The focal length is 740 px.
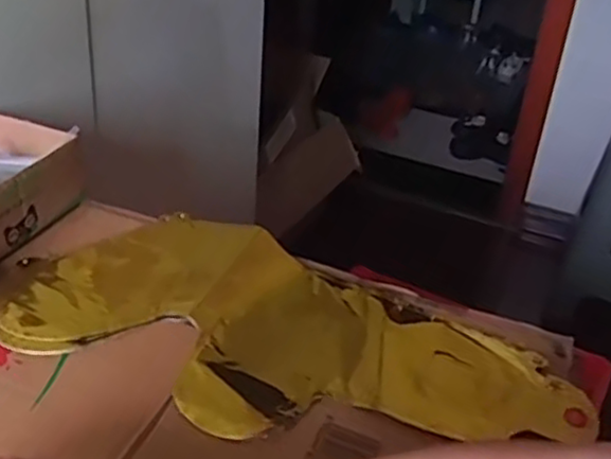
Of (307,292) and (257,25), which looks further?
(257,25)

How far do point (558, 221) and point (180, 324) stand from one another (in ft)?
7.216

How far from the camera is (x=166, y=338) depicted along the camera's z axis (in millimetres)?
565

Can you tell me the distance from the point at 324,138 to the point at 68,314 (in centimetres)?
170.0

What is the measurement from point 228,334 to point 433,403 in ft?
0.513

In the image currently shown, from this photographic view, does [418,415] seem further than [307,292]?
No

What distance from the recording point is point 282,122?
2.083 metres

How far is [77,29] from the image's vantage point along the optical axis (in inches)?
33.84

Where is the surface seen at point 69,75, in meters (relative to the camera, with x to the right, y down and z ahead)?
(-0.294, -0.191, 0.888)

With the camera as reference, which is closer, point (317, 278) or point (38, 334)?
point (38, 334)

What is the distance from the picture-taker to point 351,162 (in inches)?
91.07

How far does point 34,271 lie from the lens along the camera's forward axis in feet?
2.040

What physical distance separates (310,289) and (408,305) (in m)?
0.081

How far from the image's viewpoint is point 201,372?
1.756 feet

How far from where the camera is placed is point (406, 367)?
1.858 ft

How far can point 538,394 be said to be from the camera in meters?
0.552

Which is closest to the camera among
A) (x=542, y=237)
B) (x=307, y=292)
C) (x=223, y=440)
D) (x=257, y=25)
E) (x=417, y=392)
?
(x=223, y=440)

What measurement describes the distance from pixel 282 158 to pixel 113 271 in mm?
1574

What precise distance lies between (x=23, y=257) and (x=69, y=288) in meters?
0.078

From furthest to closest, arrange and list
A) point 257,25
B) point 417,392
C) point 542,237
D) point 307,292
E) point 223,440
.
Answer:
point 542,237
point 257,25
point 307,292
point 417,392
point 223,440

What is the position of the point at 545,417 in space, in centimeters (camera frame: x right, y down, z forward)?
(16.4, 12.9, 53.5)

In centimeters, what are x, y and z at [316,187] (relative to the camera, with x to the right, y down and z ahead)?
(3.0, -13.2, 230.7)

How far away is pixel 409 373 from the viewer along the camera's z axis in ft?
1.843
